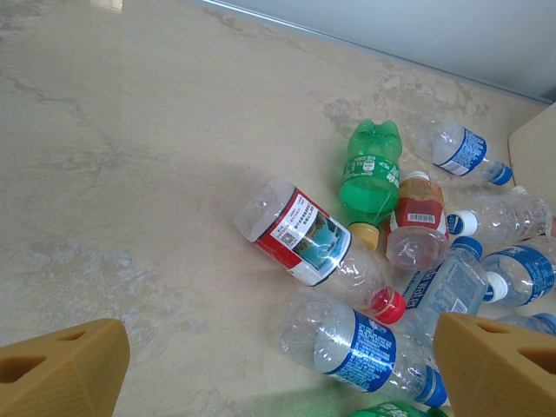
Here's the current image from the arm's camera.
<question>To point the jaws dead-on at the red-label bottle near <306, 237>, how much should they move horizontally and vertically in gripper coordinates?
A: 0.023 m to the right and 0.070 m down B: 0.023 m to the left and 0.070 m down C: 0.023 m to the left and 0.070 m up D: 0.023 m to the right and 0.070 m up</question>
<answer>A</answer>
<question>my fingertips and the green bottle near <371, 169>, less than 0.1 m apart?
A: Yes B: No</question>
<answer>B</answer>
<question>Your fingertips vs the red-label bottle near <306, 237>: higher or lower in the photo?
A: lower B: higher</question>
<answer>A</answer>
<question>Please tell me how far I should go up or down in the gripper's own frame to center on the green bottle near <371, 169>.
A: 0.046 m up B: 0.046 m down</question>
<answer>B</answer>
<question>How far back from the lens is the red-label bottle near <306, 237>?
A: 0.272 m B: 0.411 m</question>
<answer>A</answer>
